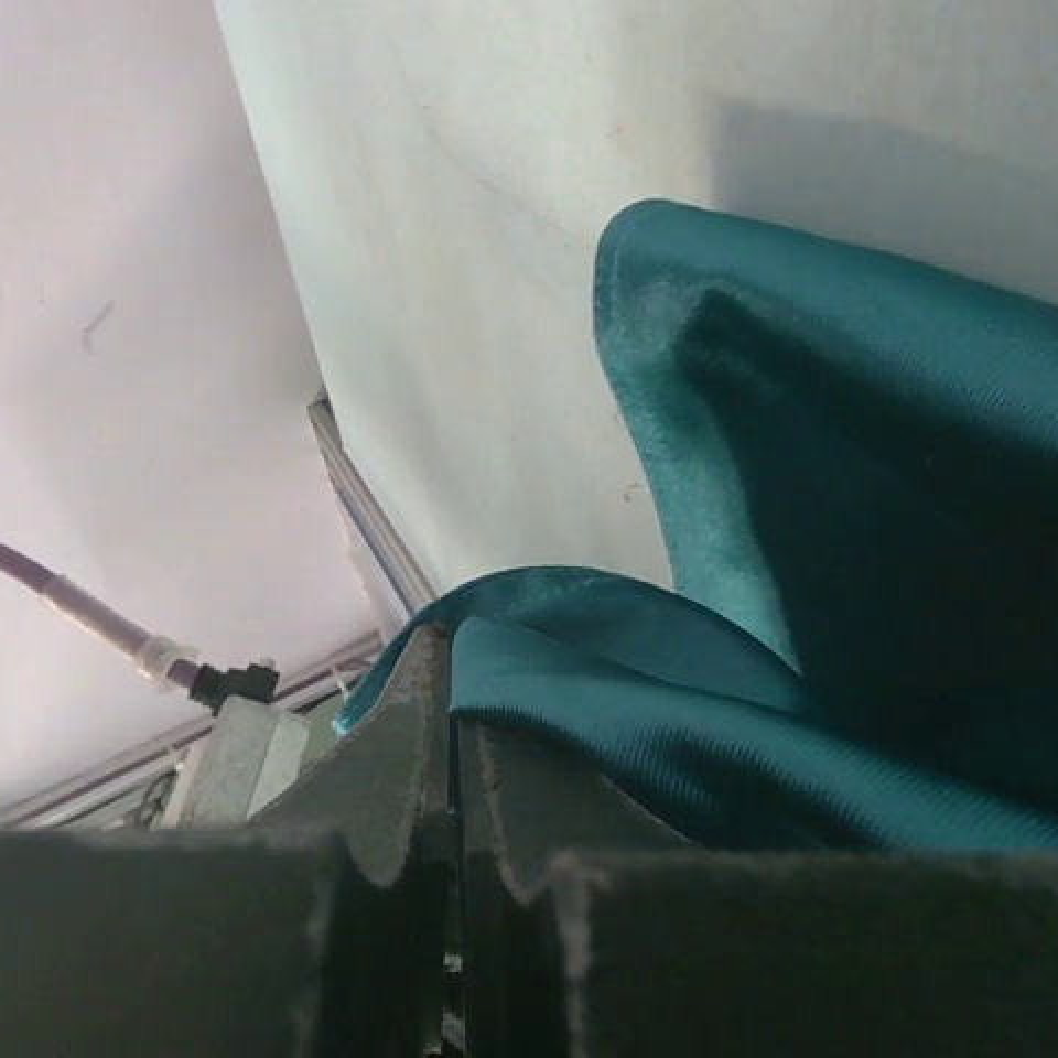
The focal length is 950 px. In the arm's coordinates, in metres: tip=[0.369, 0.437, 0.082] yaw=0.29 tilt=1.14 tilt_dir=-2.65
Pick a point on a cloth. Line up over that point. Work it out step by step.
Cloth: at (1012, 638)
Where the gripper would land: (561, 591)
Offset right in the picture ≈ 0.040 m
Offset up in the picture ≈ 0.027 m (measured in the arm's xy plane; from this camera angle, the point appears below the landing spot)
Picture right, in the arm's axes = (cos(yaw), sin(yaw)) = (cos(0.29), sin(0.29)) = (0.958, 0.286)
Picture up, in the arm's axes = (-sin(yaw), cos(yaw)) = (-0.286, 0.958)
Move = offset right * picture right + offset up * picture up = 0.040 * (0.958, 0.286) + 0.027 * (-0.286, 0.958) = (0.031, 0.037) m
Target = tip + move = (0.369, 0.437) + (0.031, 0.037) = (0.400, 0.474) m
Distance to move = sqrt(0.031^2 + 0.037^2) = 0.048 m
Lined up before the move (within 0.02 m)? 0.048 >= 0.02, so no
